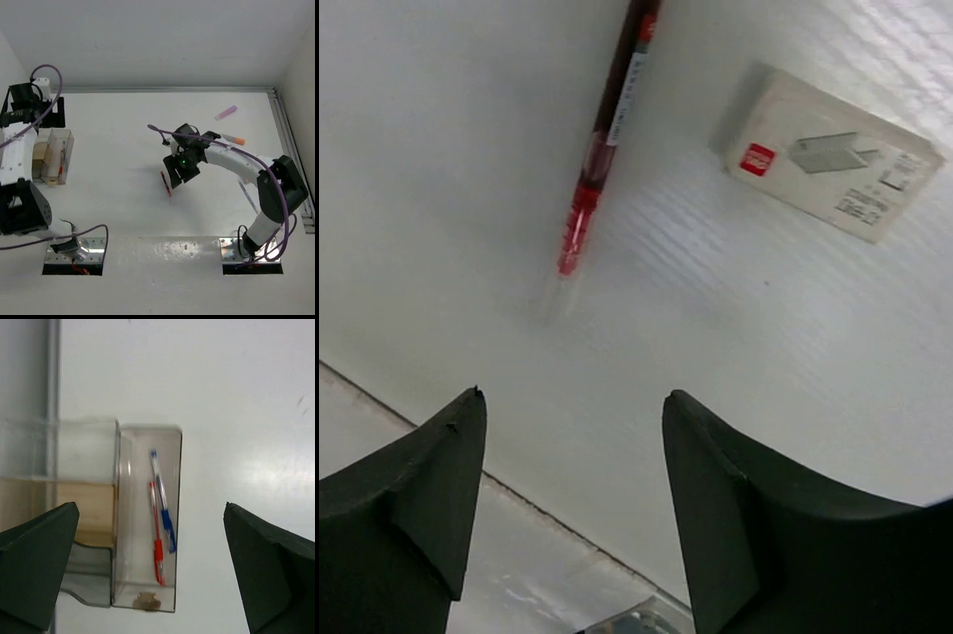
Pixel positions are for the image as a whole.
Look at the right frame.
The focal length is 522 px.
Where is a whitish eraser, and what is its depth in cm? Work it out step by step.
Pixel: (832, 151)
Opposite edges: (747, 119), (913, 199)
Span in the image = sqrt((913 - 747)^2 + (199 - 119)^2) = 184 px
True span ≈ 5.3 cm
Distance = focal length * true span / span in the image = 522 * 5.3 / 184 = 15.0 cm
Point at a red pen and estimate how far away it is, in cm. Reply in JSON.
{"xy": [601, 132], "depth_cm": 17.4}
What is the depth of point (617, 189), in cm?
18.9
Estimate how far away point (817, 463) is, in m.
0.23
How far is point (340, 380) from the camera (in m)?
0.29
